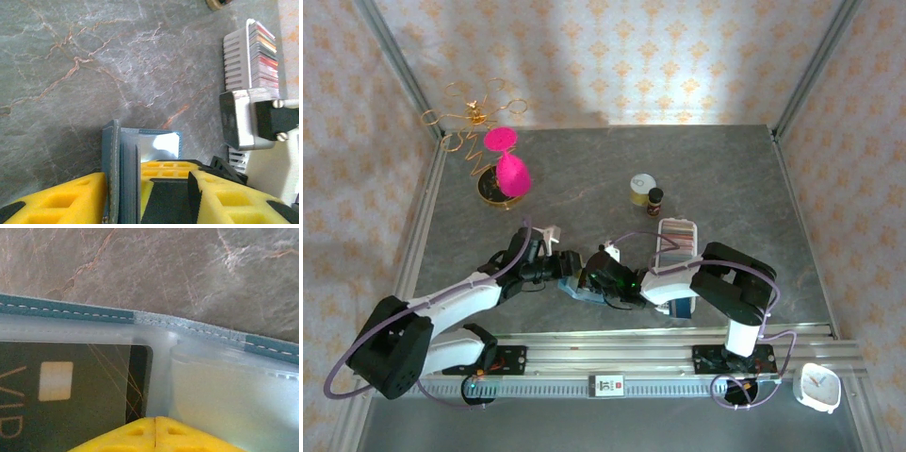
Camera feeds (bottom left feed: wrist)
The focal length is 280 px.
Q1. How far do I shift left or right to line up with the dark VIP card at 13,407? I need it in cm. Roughly is fine.
A1. 4 centimetres to the left

Q2. Left or right of the claw is the small teal folding card holder at 35,305?
A2. Left

Q3. Wrist camera view: which way, up or down, to aim the gripper at the small teal folding card holder at 35,305?
A3. Up

